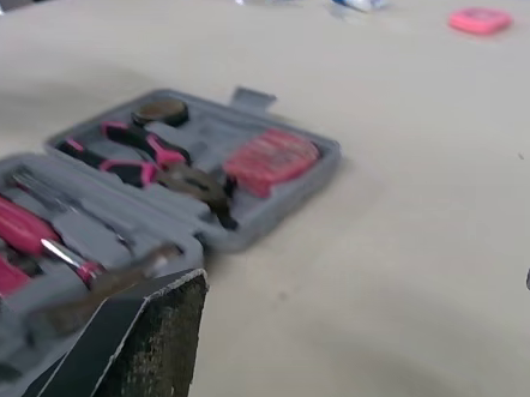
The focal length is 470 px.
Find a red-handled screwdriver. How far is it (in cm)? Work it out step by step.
Pixel: (25, 232)
Opposite edges: (15, 247), (35, 215)
Span in pixels = √((35 - 15)² + (247 - 215)²) = 38 px
True span ≈ 2.3 cm
Depth = focal length × true span / span in pixels = 470 × 2.3 / 38 = 28.4 cm
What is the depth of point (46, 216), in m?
0.29
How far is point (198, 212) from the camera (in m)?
0.27
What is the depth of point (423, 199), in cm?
29.2
